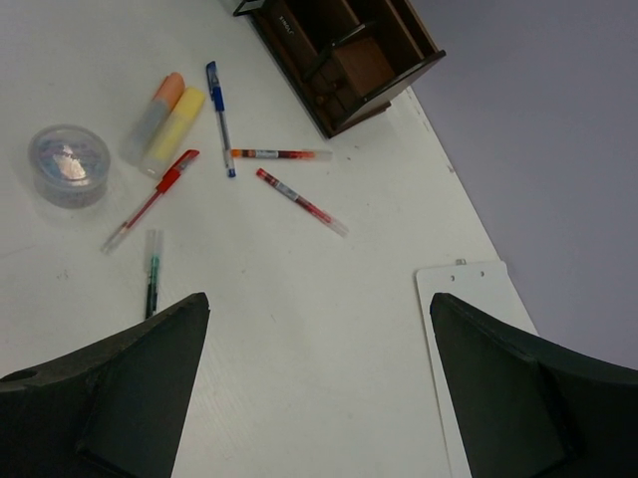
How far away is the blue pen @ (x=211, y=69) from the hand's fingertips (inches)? I estimate 16.5in.
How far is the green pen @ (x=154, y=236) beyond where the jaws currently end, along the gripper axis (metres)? 0.188m ahead.
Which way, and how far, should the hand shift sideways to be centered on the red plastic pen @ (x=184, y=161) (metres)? It's 0.148m to the left.
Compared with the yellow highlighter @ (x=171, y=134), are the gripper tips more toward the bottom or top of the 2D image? The gripper tips are nearer the bottom of the 2D image than the yellow highlighter @ (x=171, y=134).
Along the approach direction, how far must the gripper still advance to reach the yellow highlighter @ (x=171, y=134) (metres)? That'd be 0.285m.
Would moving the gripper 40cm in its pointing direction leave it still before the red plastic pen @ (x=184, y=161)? No.
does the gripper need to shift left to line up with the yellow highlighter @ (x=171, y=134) Yes.
